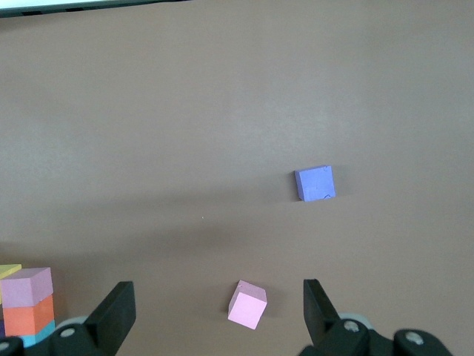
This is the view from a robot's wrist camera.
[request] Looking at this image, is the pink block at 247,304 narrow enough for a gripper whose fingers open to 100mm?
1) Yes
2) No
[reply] 1
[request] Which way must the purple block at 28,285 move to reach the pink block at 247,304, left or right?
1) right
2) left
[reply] 1
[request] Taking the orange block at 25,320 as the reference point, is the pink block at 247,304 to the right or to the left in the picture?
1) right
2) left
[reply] 1
